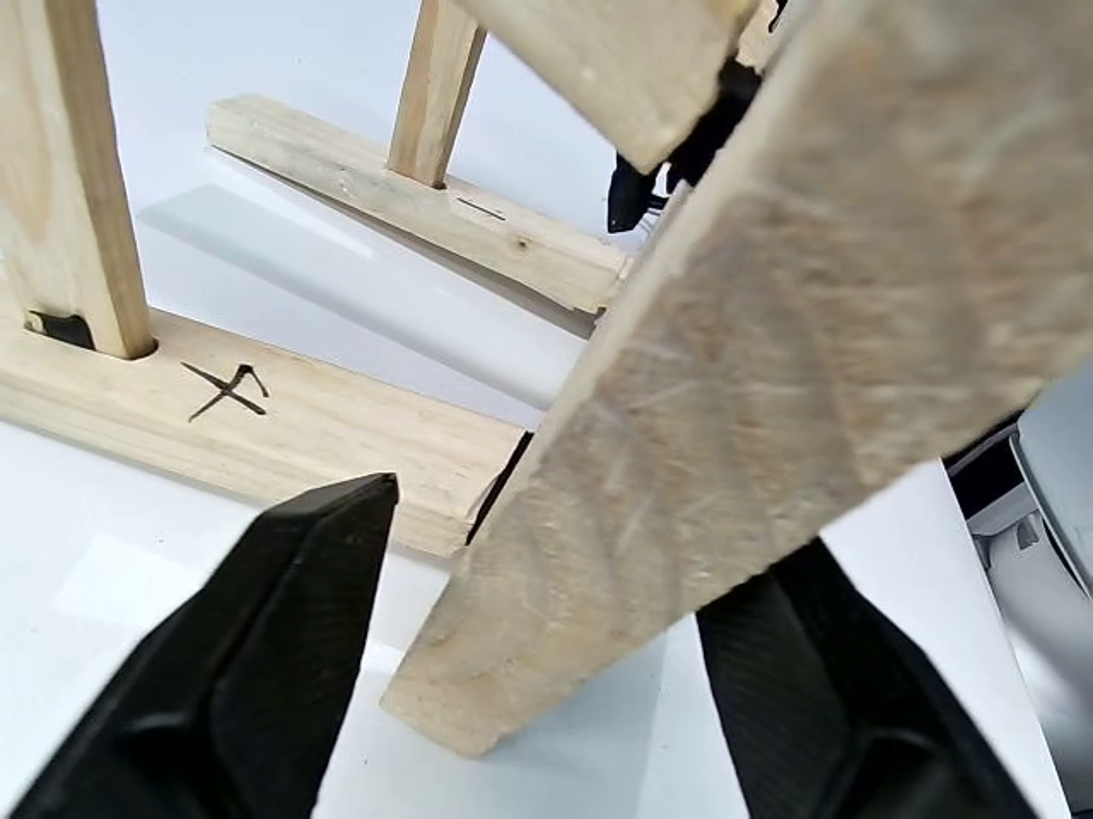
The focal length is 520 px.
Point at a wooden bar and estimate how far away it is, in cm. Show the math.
Location: (450, 38)
Endpoints: (403, 85), (464, 98)
Apparent span = sqrt((464 - 403)**2 + (98 - 85)**2) = 62 px
Real span ~ 2.6 cm
Depth = focal length * real span / apparent span = 520 * 2.6 / 62 = 21.8 cm
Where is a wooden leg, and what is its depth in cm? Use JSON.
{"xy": [866, 285], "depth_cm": 4.6}
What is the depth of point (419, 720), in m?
0.113
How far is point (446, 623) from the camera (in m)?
0.093
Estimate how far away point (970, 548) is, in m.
0.244
